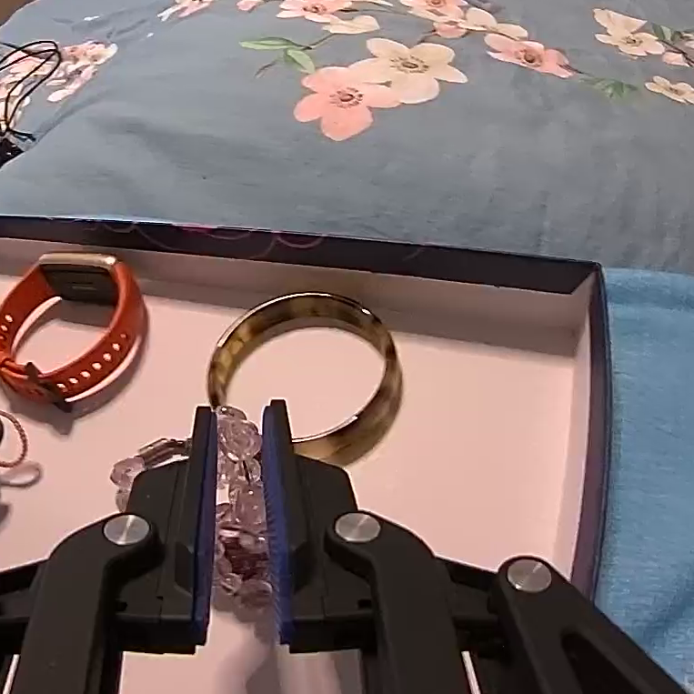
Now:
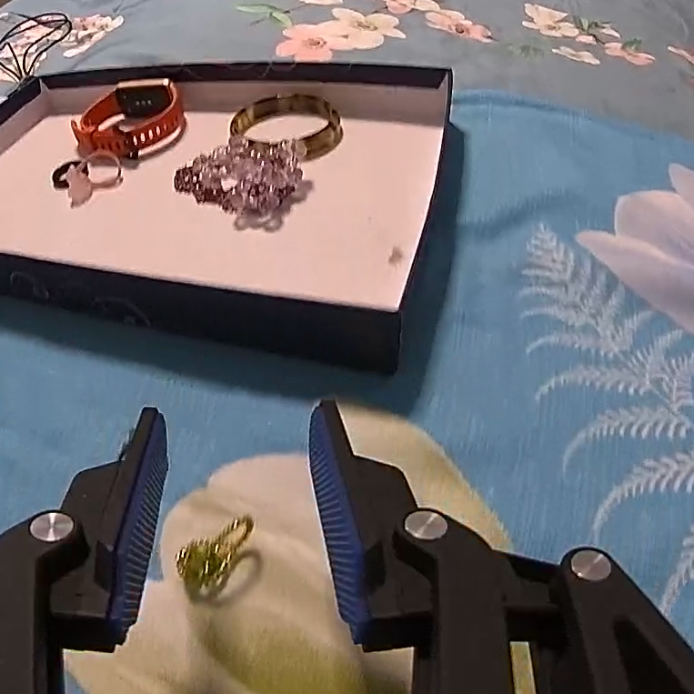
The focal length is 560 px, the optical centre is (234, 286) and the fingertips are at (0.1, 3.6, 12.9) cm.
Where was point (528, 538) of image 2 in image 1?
out of view
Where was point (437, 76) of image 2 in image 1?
[571, 275]
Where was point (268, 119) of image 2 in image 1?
[276, 337]
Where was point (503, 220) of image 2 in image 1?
[661, 608]
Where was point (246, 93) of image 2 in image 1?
[239, 277]
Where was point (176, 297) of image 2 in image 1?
out of view
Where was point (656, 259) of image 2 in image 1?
out of view
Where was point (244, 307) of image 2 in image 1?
out of view
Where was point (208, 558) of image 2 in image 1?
out of view
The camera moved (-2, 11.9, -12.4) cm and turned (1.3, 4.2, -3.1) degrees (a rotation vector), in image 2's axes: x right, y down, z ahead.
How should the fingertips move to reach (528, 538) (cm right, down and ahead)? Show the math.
Match in image 1: out of view, so can't triangulate
Depth ~ 12.9 cm
Right of the camera ~ 8.2 cm
Down from the camera ~ 7.0 cm
Offset = (right, down, depth) - fingertips = (8.2, 7.0, 12.9) - (0.1, 3.6, 12.9) = (8.1, 3.4, 0.0) cm
Between the fingers? no
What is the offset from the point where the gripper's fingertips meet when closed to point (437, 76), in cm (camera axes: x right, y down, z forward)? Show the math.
Match in image 1: (571, 275)
Lens distortion: too large to triangulate
Depth ~ 27.8 cm
Right of the camera ~ 11.1 cm
Down from the camera ~ -11.5 cm
Offset = (right, down, depth) - fingertips = (11.1, -11.5, 27.8) - (0.1, 3.6, 12.9) = (11.0, -15.1, 14.9) cm
Between the fingers? no
